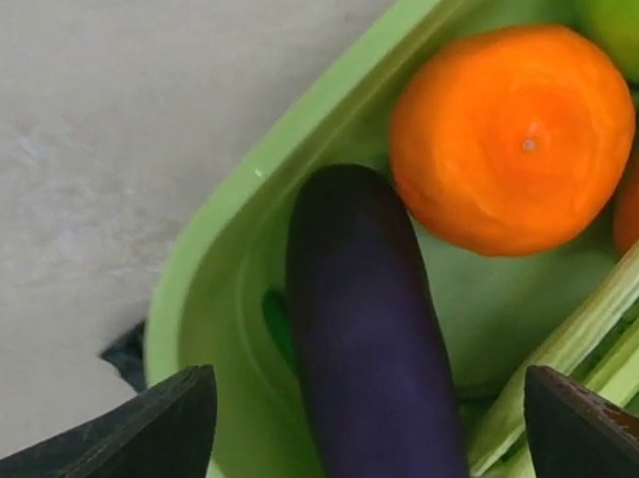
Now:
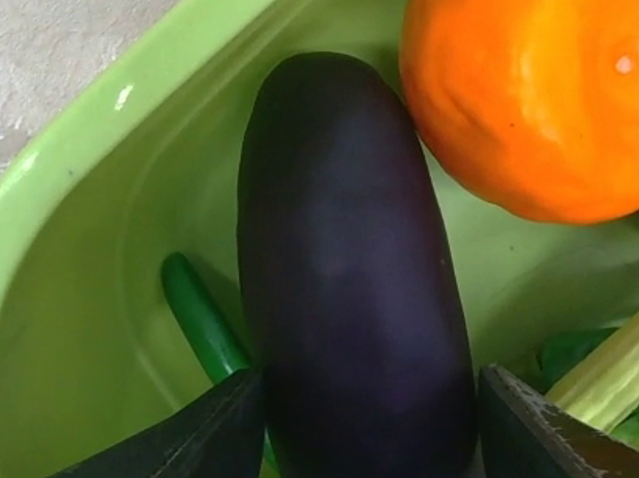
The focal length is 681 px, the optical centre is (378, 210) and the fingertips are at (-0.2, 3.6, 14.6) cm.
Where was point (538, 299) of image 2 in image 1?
[535, 306]
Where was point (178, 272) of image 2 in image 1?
[277, 304]
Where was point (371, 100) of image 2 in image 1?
[364, 192]
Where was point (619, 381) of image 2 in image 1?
[566, 345]
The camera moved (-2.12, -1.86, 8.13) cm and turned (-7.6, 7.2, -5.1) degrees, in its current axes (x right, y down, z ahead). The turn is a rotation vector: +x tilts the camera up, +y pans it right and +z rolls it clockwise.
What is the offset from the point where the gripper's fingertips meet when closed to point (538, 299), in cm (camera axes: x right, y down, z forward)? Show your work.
Match in image 1: (535, 306)
Lens distortion: small
With the camera's turn undone = (535, 306) rotated by (7.6, -7.2, 5.1) degrees = (441, 223)
Parallax in x = 441 - 538 = -97 px
Pixels from centre = 441 - 378 = 63 px
Depth = (focal length × move right - pixels from centre × move ahead) / parallax = (681 × (-2.12) - 63 × 8.13) / (-97) = (-1443.72 - 512.19) / (-97) = -1955.91 / (-97) = 20.2 cm
Right of the camera = (x - centre x) × depth / focal length = (538 - 378) × 20.2 / 681 = 4.7 cm
Down from the camera = (y - centre y) × depth / focal length = (299 - 210) × 20.2 / 681 = 2.6 cm
Offset = (right, down, depth) - fingertips = (4.7, 2.6, 20.2) - (-0.2, 3.6, 14.6) = (4.9, -1.0, 5.6) cm
If I closed now, would that point be between the fingertips? no
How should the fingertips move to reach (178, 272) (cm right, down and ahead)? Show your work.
Match in image 1: (277, 304)
Lens distortion: small
With the camera's turn undone = (277, 304) rotated by (7.6, -7.2, 5.1) degrees = (185, 201)
Parallax in y = 201 - 272 = -71 px
Pixels from centre = 201 - 210 = -9 px
Depth = (focal length × move down - pixels from centre × move ahead) / parallax = (681 × (-1.86) - (-9) × 8.13) / (-71) = (-1266.66 - (-73.17)) / (-71) = -1193.49 / (-71) = 16.8 cm
Right of the camera = (x - centre x) × depth / focal length = (178 - 378) × 16.8 / 681 = -4.9 cm
Down from the camera = (y - centre y) × depth / focal length = (272 - 210) × 16.8 / 681 = 1.5 cm
Offset = (right, down, depth) - fingertips = (-4.9, 1.5, 16.8) - (-0.2, 3.6, 14.6) = (-4.7, -2.1, 2.2) cm
If I closed now, would that point be between the fingertips? no
